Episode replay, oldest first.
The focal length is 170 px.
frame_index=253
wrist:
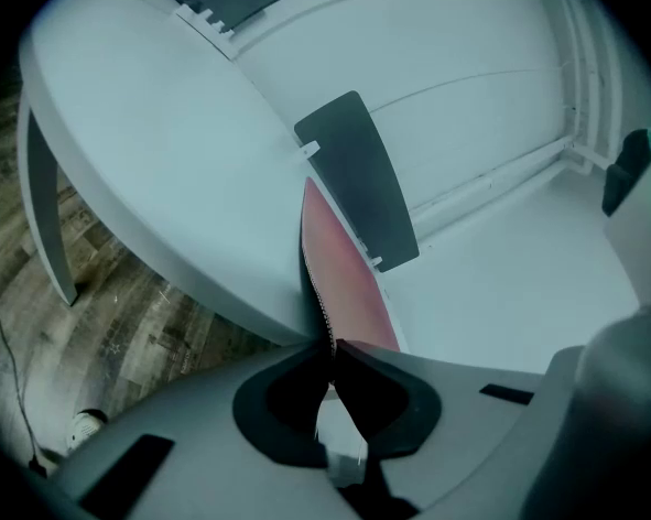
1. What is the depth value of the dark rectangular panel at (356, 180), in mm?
Around 551 mm
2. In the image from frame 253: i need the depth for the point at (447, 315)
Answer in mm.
Around 695 mm
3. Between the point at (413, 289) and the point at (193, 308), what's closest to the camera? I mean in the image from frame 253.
The point at (193, 308)
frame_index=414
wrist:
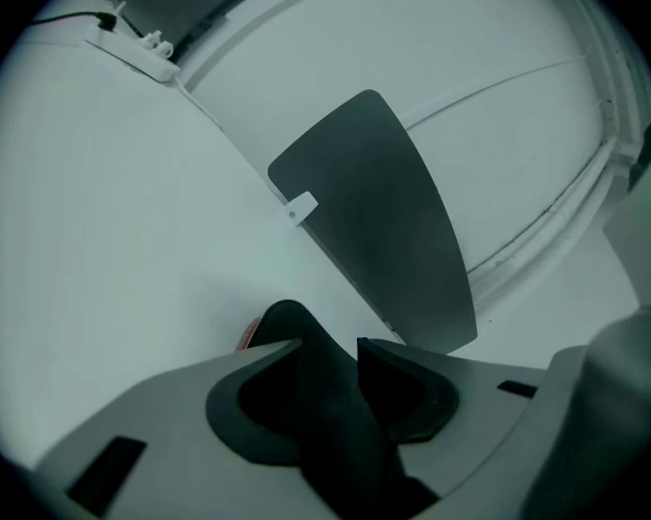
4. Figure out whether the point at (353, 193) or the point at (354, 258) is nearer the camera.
The point at (353, 193)
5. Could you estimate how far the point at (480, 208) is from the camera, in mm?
Around 406 mm
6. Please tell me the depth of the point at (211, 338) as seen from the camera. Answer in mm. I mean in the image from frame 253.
Around 673 mm
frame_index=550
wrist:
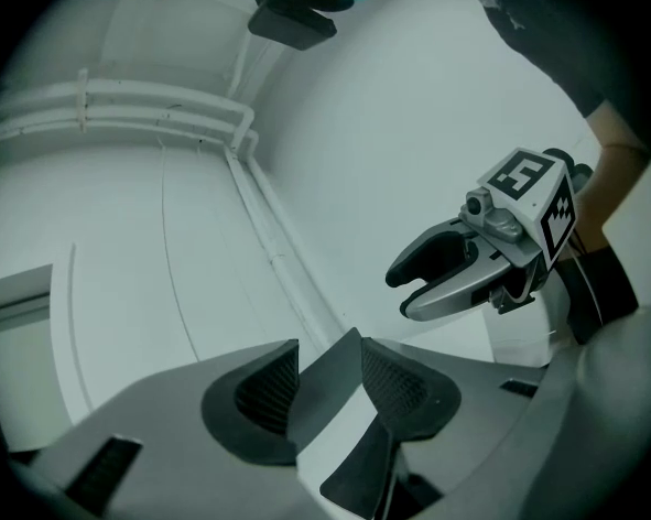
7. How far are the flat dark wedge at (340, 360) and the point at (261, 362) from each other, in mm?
Around 755 mm
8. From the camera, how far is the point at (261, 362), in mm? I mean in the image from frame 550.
Around 75 mm
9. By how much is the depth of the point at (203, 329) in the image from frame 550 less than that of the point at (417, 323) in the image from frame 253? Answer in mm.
161 mm
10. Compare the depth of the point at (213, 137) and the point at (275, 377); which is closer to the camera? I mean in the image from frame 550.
The point at (275, 377)
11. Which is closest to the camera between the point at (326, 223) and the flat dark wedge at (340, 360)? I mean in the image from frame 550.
The flat dark wedge at (340, 360)
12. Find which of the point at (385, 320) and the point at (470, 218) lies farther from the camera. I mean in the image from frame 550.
The point at (385, 320)
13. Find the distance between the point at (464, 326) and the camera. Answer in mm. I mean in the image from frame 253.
Around 628 mm
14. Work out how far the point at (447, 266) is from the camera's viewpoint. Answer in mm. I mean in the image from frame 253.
Around 780 mm
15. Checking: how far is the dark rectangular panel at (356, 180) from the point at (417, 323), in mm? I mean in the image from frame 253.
Around 747 mm
